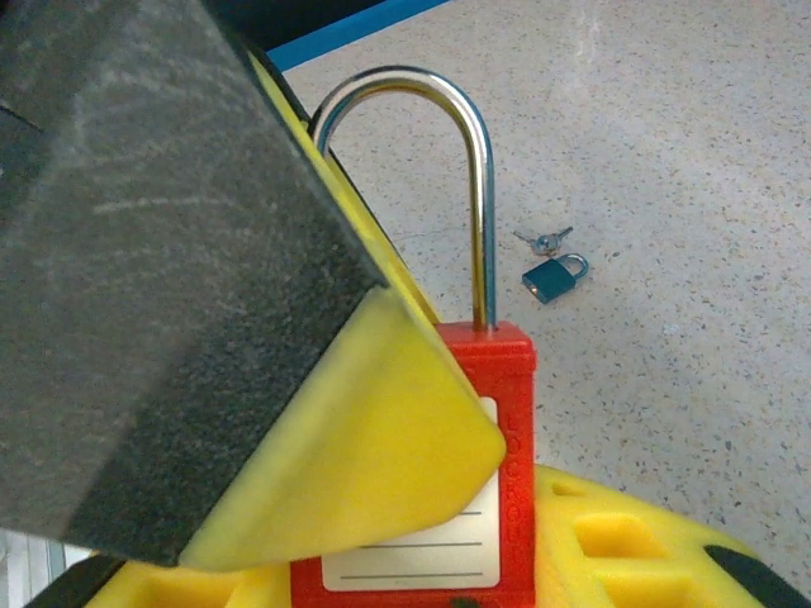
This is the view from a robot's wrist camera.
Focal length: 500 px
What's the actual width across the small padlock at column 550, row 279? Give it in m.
My estimate is 0.025 m.

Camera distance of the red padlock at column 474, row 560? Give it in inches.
Close to 2.8 in.

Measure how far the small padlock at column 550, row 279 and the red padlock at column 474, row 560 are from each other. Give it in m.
0.270 m or so.

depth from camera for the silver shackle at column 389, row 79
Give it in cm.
Around 7.5 cm.

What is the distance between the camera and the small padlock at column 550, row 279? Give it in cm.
Its depth is about 32.1 cm.

